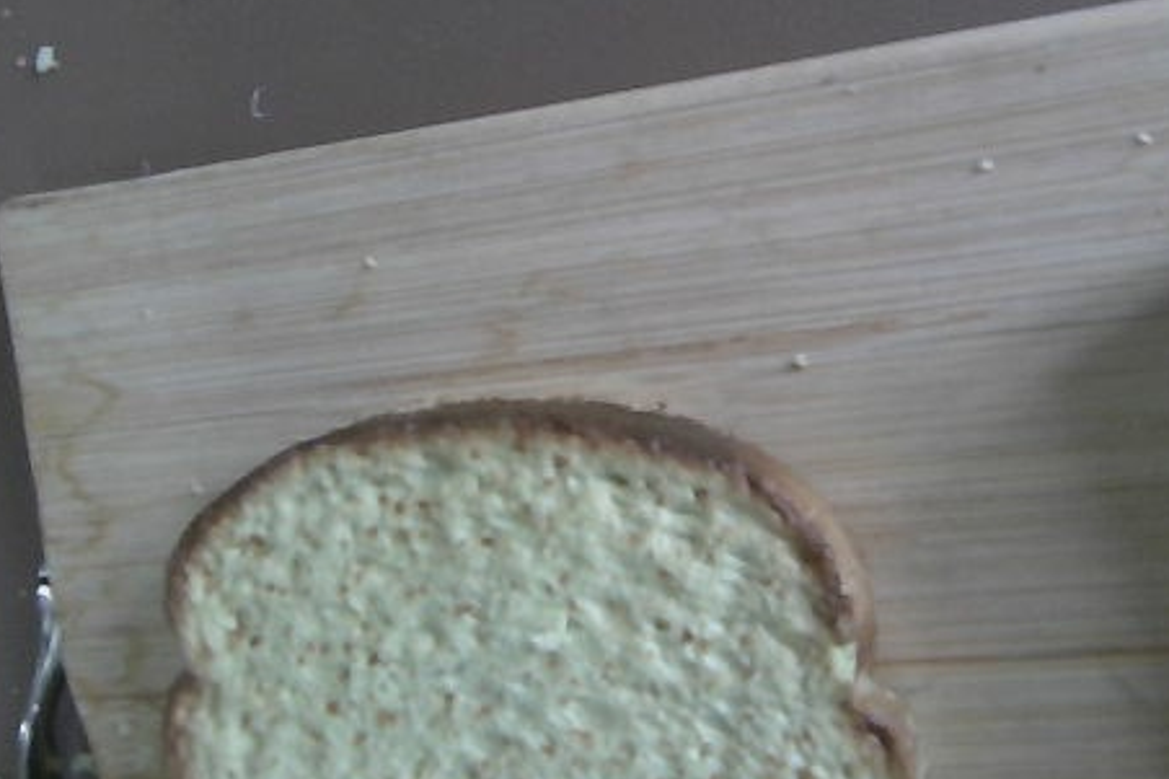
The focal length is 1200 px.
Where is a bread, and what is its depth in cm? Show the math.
Pixel: (572, 630)
Opposite edges: (179, 635), (870, 635)
Size in pixels = 870 - 179 = 691 px
Actual size ≈ 10.1 cm
Distance = focal length · actual size / size in pixels = 1200 · 10.1 / 691 = 17.5 cm
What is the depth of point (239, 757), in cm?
17.8
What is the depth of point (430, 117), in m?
0.202
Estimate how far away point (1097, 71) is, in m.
0.161
